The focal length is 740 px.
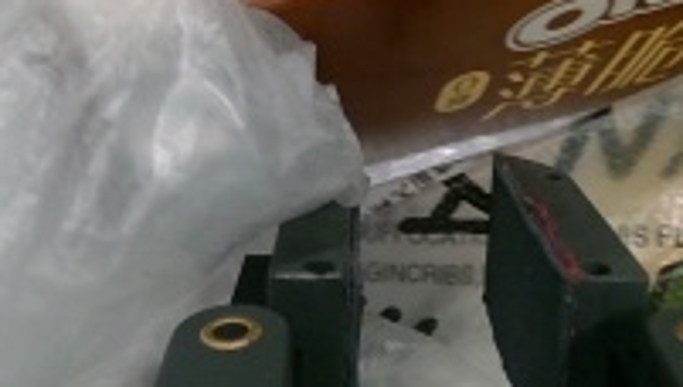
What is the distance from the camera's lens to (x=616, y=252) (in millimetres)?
79

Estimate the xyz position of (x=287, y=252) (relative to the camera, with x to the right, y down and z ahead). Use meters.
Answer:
(-0.006, 0.007, 0.084)

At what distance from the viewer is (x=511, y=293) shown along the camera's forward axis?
0.09 m

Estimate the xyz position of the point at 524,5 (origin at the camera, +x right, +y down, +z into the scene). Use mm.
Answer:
(32, -33, 127)

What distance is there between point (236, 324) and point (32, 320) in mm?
41

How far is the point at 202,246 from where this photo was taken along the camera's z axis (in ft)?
0.32

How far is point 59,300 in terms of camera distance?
100 mm

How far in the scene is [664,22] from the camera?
14.1 centimetres

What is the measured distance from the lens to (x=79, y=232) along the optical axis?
0.10 meters

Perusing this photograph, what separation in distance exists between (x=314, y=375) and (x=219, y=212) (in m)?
0.03

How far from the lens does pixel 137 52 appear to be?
9.1cm

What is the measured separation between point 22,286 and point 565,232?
0.232 feet

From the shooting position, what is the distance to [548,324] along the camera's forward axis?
0.257 ft

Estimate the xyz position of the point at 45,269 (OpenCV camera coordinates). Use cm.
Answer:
(-4.0, 1.0, 10.0)

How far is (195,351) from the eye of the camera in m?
0.07
